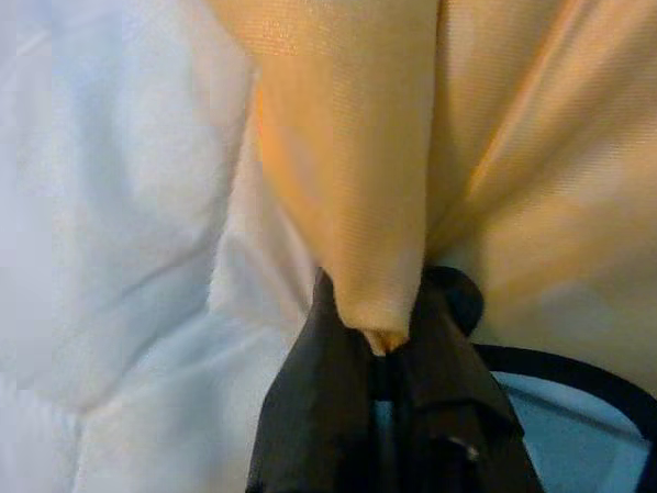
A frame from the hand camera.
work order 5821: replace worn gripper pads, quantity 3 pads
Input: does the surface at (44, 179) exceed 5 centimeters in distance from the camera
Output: Yes.
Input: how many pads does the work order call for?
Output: 3 pads
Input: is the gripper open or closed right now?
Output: it's mostly closed, with a fold of fabric pinched between its fingers.
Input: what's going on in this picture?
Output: a black gripper is pinching a fold of yellow-orange fabric next to a white quilted fabric.
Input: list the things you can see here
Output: yellow-orange fabric, white quilted fabric, black gripper fingers, a curved black edge around something blue
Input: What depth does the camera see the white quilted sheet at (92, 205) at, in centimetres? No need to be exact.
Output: 10 centimeters.
